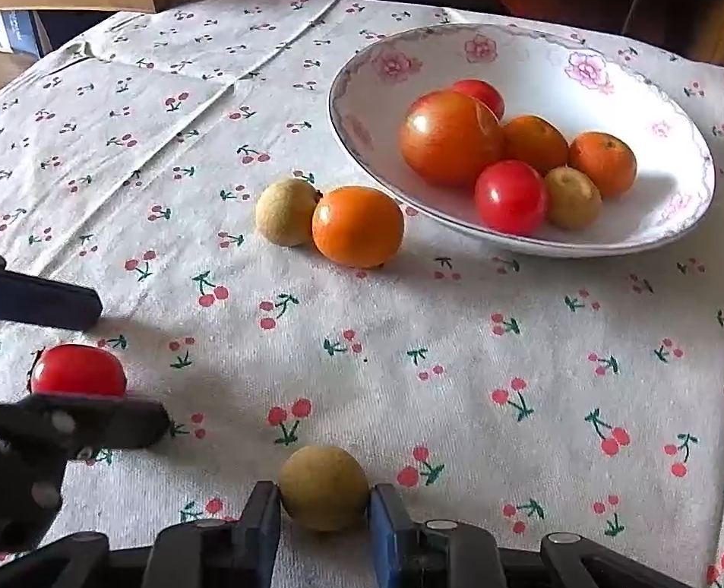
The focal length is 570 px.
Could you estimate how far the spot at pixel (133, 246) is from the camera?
228 mm

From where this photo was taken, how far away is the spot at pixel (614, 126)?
266 mm

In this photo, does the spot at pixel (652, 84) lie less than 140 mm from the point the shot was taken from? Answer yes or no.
No

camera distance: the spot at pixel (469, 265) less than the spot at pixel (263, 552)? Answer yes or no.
No

